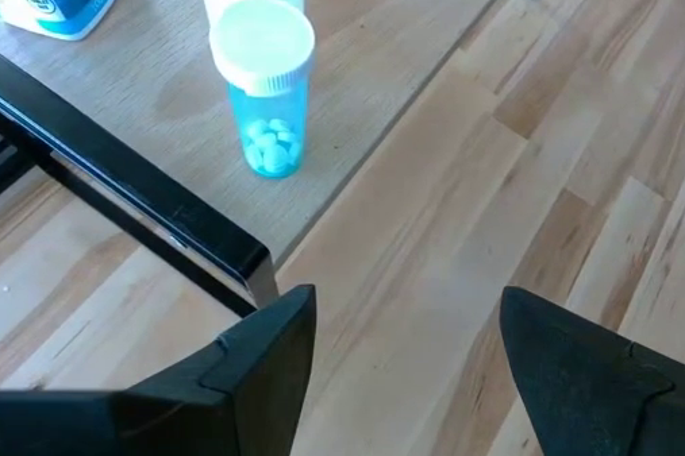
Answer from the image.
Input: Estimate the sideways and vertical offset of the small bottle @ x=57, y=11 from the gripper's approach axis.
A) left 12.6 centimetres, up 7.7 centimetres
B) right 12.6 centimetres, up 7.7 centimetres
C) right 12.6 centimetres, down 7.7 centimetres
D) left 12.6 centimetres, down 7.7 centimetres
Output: A) left 12.6 centimetres, up 7.7 centimetres
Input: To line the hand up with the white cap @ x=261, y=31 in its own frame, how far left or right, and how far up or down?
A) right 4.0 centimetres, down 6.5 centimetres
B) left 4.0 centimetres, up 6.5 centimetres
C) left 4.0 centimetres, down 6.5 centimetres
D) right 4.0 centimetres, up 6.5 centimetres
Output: B) left 4.0 centimetres, up 6.5 centimetres
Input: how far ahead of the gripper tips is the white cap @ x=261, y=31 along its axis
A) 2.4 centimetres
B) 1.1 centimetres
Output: A) 2.4 centimetres
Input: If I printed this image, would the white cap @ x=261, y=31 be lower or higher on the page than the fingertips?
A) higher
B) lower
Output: A) higher
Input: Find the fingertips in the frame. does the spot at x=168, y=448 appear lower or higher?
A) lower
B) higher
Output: A) lower
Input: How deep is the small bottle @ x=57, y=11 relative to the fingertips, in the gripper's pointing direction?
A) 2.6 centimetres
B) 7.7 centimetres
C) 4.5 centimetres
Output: B) 7.7 centimetres
